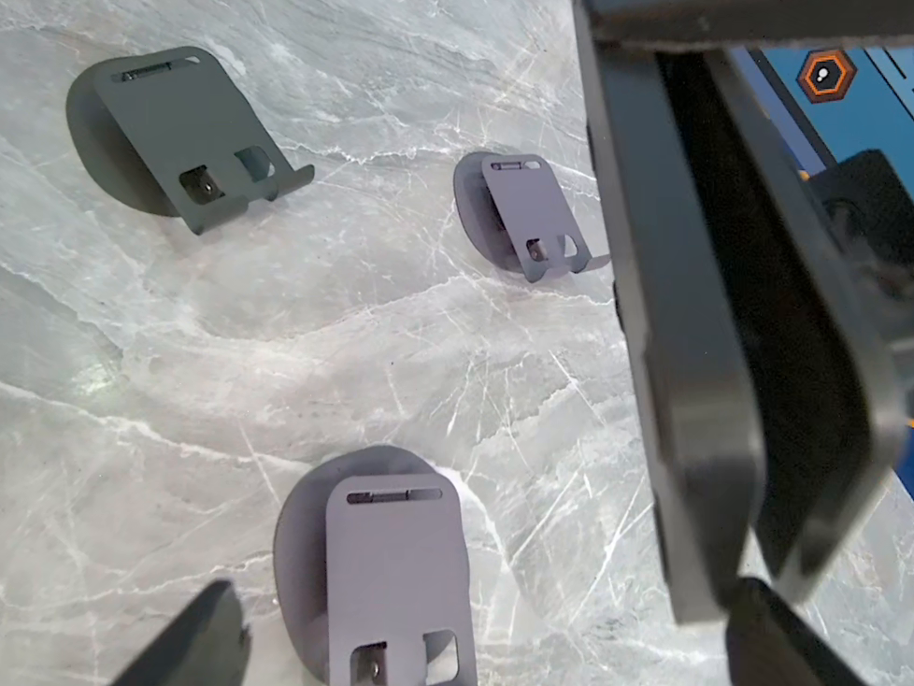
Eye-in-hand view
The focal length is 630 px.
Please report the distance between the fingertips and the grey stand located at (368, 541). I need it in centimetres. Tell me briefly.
Estimated at 15.6 centimetres.
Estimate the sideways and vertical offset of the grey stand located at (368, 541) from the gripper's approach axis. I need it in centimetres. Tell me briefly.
Move the gripper 4.5 centimetres left and 10.7 centimetres down.
